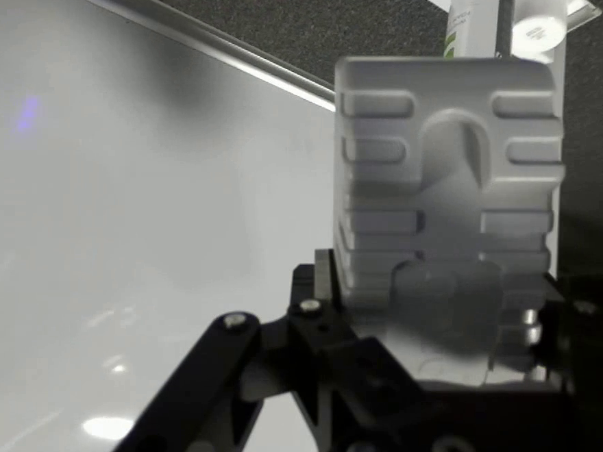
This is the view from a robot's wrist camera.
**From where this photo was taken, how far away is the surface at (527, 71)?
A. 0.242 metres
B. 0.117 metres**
B. 0.117 metres

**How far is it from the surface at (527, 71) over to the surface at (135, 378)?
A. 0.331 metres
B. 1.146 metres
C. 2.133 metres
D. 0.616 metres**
A. 0.331 metres

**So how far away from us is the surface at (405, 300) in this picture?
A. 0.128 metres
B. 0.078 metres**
A. 0.128 metres

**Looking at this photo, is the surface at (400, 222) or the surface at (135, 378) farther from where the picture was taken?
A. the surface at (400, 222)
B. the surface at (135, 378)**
B. the surface at (135, 378)

